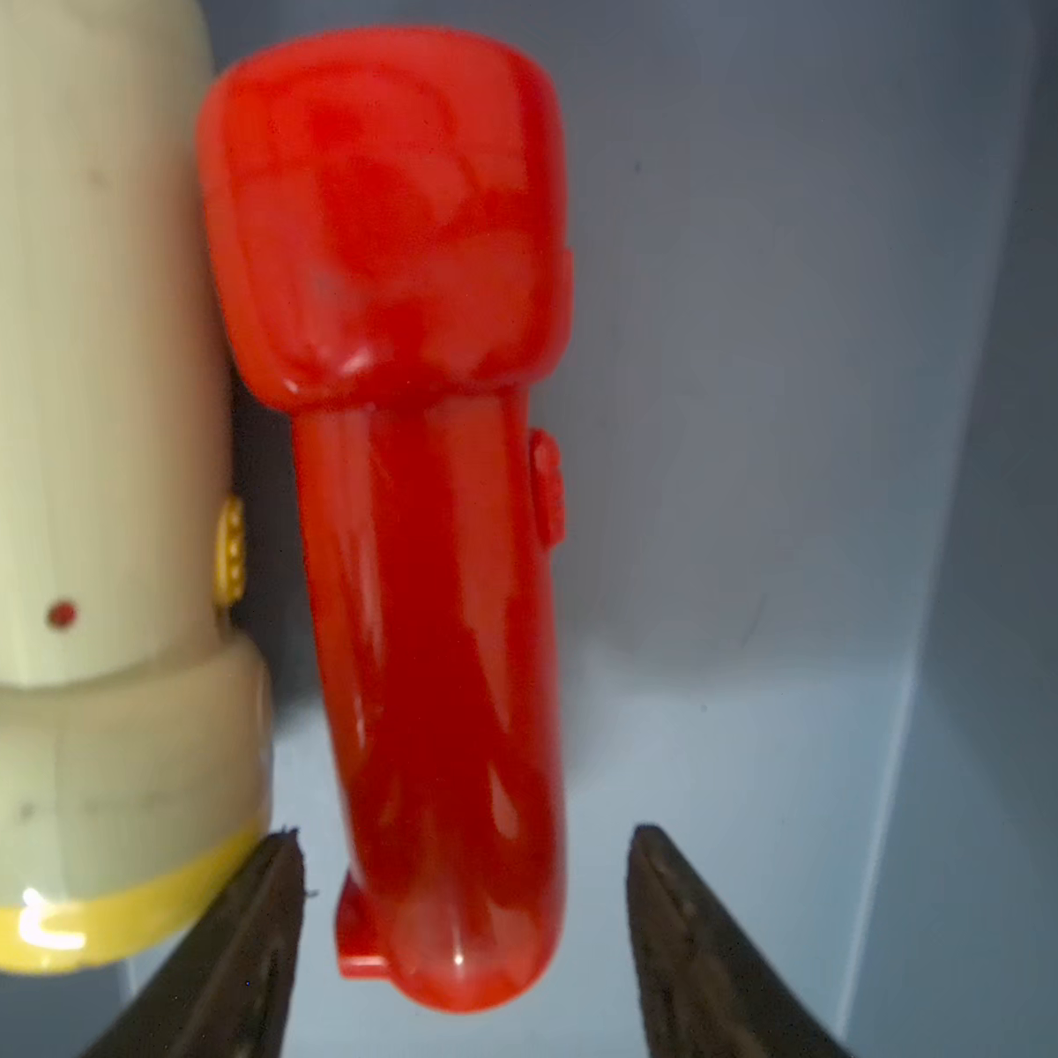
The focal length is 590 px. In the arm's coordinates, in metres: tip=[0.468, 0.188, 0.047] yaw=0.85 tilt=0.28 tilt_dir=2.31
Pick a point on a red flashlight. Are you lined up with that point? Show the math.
Red flashlight: at (379, 141)
Going straight down, the gripper lands at: (464, 864)
Error right in the image ≈ -0.010 m
Error up in the image ≈ 0.093 m
Image right, in the arm's axes = (cos(yaw), sin(yaw)) = (cos(0.85), sin(0.85)) = (0.660, 0.751)
Image up, in the arm's axes = (-sin(yaw), cos(yaw)) = (-0.751, 0.660)
Move = error right × image right + error up × image up = -0.010 × (0.660, 0.751) + 0.093 × (-0.751, 0.660) = (-0.076, 0.054) m
New position = tip + move = (0.468, 0.188) + (-0.076, 0.054) = (0.392, 0.242) m
Length of the move = √((-0.076)² + 0.054²) = 0.093 m
Lined up (within 0.02 m)? 0.093 ≥ 0.02, so no
